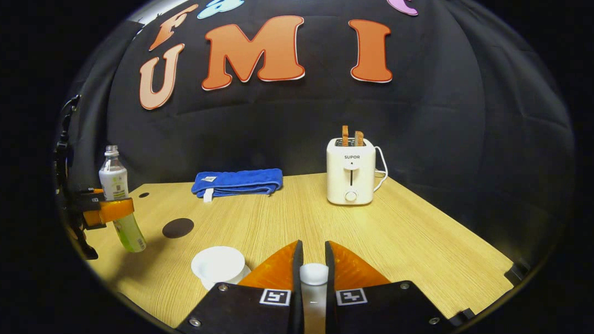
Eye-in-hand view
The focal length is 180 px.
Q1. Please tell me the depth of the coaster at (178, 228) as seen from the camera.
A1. Approximately 0.363 meters.

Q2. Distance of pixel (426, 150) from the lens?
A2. Approximately 0.593 meters.

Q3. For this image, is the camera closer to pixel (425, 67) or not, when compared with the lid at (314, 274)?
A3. no

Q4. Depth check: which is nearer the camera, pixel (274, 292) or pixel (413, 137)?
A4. Pixel (274, 292), I think.

